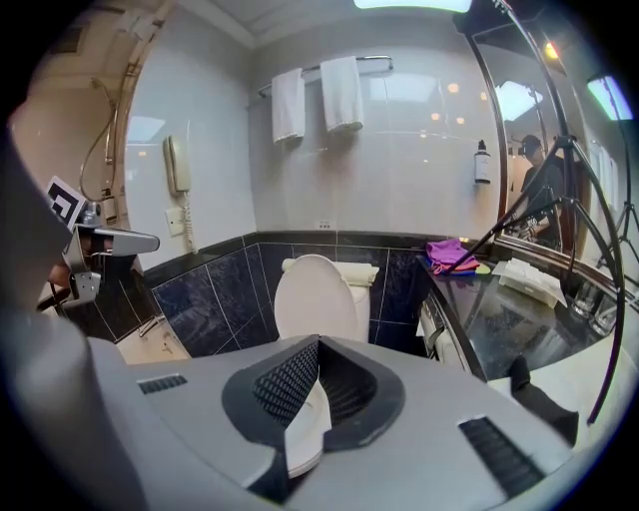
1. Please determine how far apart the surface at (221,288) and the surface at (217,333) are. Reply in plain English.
Roughly 21.5 cm.
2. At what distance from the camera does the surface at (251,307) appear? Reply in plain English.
Approximately 80.4 cm.
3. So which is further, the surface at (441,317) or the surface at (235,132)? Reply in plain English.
Looks like the surface at (235,132).
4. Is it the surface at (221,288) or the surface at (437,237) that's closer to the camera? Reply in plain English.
Pretty sure it's the surface at (437,237).
